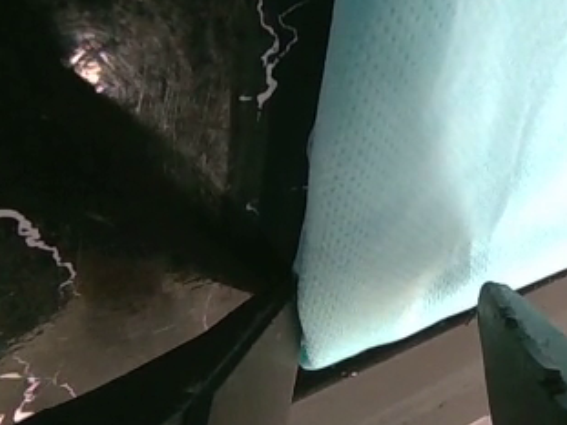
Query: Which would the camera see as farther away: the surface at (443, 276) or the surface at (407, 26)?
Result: The surface at (443, 276).
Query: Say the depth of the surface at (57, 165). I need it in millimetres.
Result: 98 millimeters.
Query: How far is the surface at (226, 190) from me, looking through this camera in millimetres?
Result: 118 millimeters.
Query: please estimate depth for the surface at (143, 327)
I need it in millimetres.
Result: 138 millimeters.
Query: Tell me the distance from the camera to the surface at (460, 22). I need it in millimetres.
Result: 98 millimeters.
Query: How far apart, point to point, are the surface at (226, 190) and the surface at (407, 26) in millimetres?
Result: 41 millimeters.
